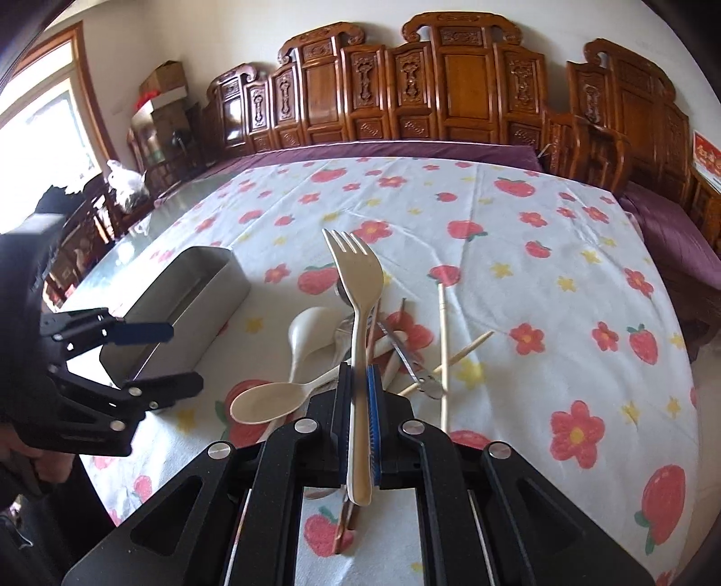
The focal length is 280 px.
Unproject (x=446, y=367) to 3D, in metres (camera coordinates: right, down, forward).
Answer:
(0.069, 0.049, 0.205)

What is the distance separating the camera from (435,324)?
0.809ft

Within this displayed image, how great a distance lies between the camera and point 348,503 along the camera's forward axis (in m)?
0.152

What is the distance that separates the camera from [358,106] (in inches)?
42.12

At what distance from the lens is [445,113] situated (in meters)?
0.934

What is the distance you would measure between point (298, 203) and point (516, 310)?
15.82 inches

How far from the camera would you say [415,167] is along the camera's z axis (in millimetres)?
516

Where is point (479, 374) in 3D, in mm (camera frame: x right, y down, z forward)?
(97, 57, 204)

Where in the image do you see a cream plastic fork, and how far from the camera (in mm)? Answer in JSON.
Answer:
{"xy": [358, 289], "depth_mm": 158}

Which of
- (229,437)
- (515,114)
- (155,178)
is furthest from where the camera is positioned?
(155,178)

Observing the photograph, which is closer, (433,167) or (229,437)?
(229,437)

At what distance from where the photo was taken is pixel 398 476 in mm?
66

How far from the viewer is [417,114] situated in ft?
3.249

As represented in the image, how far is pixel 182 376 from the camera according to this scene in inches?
5.54

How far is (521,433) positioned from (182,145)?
211.5cm

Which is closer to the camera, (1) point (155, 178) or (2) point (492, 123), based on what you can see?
(2) point (492, 123)

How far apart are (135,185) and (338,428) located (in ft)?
7.148

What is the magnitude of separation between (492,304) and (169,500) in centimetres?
27.5
